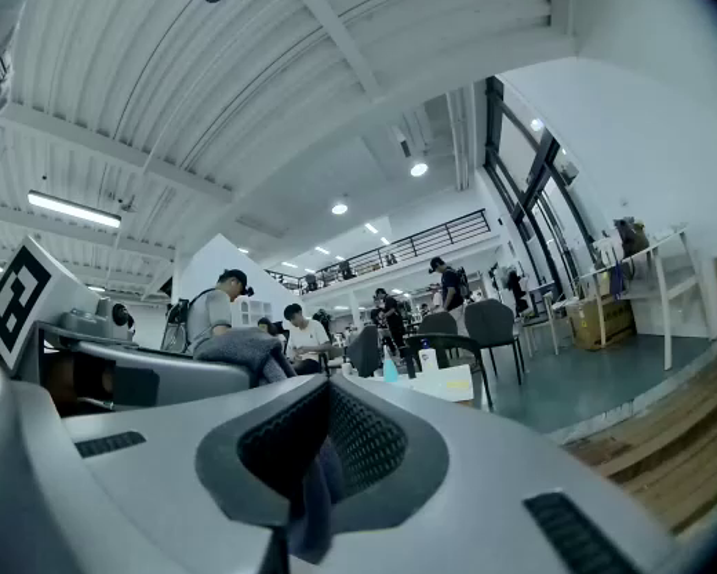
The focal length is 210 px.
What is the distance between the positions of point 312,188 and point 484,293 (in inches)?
231.52

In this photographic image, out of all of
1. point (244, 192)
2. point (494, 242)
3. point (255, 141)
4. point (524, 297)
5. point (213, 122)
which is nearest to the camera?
point (213, 122)

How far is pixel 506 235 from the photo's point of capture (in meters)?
4.876

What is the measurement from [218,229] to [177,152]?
116.9cm

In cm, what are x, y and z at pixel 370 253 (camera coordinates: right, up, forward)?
(39.5, 111.2, 682.5)

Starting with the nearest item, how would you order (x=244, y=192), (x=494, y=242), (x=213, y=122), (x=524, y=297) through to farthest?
(x=213, y=122), (x=244, y=192), (x=524, y=297), (x=494, y=242)

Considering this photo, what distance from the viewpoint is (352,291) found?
6572 millimetres

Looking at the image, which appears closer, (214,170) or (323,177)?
(214,170)

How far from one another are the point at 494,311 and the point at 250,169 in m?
2.705

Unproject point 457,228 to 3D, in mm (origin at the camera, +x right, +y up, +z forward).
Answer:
(3052, 1761, 6047)

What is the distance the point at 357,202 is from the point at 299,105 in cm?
497.6

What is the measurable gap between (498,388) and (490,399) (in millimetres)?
300

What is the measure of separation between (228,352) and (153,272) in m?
5.076

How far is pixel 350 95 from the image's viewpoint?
135.6 centimetres

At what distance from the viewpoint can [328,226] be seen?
20.897 feet

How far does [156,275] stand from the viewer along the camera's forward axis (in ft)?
9.871

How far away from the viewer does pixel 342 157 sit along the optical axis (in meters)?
4.568

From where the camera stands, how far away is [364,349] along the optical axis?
5.161 ft

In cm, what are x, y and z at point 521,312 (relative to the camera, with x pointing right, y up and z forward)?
(395.6, -64.2, 445.0)

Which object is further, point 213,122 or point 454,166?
point 454,166

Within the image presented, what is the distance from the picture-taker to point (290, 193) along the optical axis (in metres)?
5.309

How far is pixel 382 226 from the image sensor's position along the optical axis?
22.111 feet

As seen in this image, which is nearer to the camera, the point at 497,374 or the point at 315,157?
the point at 315,157
